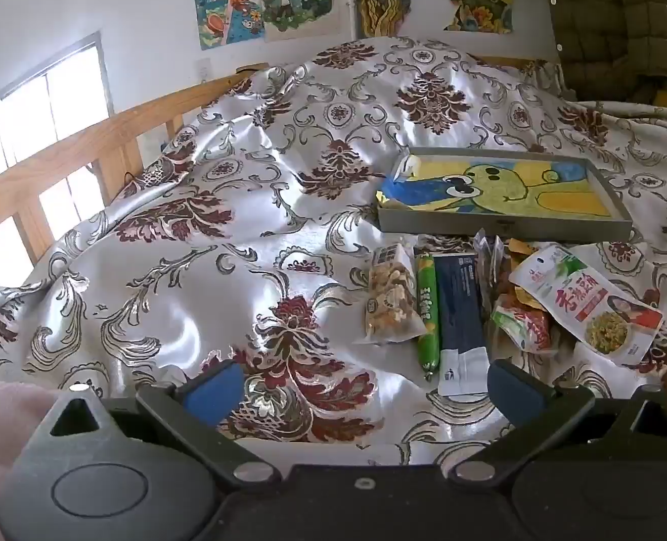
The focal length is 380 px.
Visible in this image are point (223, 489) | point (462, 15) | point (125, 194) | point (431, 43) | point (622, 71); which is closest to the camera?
point (223, 489)

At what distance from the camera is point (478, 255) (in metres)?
0.383

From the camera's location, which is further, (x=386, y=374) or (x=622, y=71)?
(x=622, y=71)

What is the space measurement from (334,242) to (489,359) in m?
0.249

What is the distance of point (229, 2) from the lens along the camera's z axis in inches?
41.50

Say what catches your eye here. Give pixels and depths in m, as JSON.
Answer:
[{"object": "grey tray", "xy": [505, 226], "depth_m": 0.447}, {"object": "large white bean pouch", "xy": [589, 305], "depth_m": 0.301}, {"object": "green sausage stick", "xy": [427, 310], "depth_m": 0.325}, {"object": "dark blue packet", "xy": [458, 308], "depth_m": 0.326}, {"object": "olive quilted jacket", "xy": [619, 0], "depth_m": 0.524}, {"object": "red-and-white pouch", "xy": [523, 326], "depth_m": 0.292}]

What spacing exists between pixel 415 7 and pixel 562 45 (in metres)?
0.499

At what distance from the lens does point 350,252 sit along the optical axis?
1.516 feet

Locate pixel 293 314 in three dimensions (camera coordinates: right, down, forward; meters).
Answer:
(-0.037, 0.040, 0.342)

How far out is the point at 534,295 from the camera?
0.316 meters

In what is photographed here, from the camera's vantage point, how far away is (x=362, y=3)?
102.5 centimetres

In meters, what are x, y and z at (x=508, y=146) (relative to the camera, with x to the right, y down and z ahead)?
(0.345, -0.251, 0.670)

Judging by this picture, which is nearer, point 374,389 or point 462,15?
point 374,389

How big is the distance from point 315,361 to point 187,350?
115 mm

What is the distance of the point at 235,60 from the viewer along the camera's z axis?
1.177 m

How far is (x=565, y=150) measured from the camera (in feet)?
2.097

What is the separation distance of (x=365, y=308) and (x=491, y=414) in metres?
0.150

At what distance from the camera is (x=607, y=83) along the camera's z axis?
2.213ft
